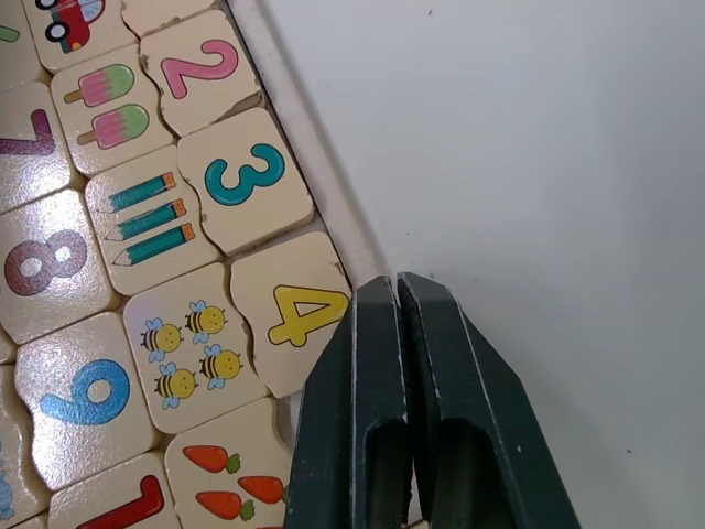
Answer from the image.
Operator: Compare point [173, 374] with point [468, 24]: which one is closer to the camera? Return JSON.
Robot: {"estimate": "point [173, 374]"}
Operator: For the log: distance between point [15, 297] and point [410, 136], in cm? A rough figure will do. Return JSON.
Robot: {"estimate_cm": 11}
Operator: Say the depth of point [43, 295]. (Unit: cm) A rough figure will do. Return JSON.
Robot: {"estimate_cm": 11}
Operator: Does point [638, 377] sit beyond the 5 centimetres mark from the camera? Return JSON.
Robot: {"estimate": true}
